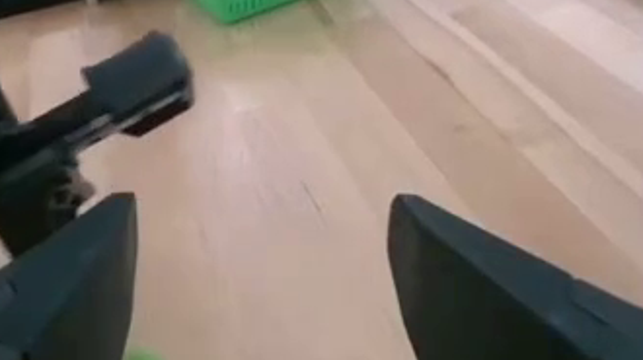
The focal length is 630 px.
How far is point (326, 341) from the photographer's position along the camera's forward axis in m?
0.299

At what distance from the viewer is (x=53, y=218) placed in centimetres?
20.5

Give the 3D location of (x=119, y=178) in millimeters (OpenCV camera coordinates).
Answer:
(-127, -1, 384)

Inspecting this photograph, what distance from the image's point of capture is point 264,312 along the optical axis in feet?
1.019

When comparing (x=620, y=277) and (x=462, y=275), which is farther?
(x=620, y=277)

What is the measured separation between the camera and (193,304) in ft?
1.032

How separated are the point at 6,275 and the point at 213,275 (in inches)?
10.26

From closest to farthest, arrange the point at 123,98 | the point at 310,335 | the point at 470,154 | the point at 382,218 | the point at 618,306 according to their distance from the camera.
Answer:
the point at 618,306
the point at 123,98
the point at 310,335
the point at 382,218
the point at 470,154

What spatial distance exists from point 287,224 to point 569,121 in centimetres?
18.7

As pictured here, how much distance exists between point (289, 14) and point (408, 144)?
190 mm

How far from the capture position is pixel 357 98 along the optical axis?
0.437m

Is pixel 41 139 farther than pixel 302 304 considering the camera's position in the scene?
No

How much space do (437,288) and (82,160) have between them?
0.352 meters

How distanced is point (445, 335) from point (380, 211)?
0.882 ft

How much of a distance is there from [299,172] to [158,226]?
90 millimetres

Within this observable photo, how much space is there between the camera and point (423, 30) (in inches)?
19.65

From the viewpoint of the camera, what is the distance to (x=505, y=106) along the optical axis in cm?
42.5

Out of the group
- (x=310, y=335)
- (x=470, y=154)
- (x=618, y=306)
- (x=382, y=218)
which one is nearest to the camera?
(x=618, y=306)

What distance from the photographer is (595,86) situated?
1.428 feet

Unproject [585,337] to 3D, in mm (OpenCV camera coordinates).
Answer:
(25, 15, 68)

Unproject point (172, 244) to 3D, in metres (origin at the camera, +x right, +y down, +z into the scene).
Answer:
(-0.083, 0.036, 0.343)

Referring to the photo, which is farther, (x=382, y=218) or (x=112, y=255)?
(x=382, y=218)

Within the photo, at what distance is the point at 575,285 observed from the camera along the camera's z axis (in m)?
0.080
